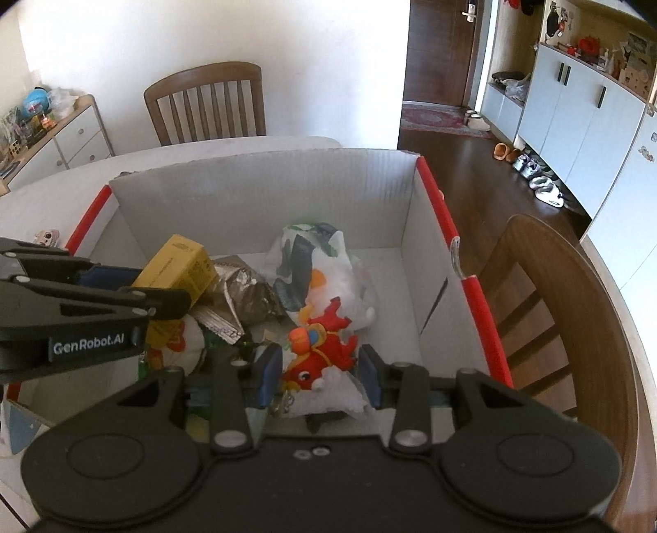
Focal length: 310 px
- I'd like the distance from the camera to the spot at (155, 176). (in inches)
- ~8.8 inches
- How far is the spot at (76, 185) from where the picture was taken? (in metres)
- ~0.435 metres
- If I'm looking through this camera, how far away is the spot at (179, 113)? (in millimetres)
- ~954 millimetres
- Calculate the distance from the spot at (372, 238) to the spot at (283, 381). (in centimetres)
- ~17.2 centimetres
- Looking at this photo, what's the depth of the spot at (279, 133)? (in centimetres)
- ~113.9 centimetres
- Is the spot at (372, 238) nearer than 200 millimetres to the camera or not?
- no
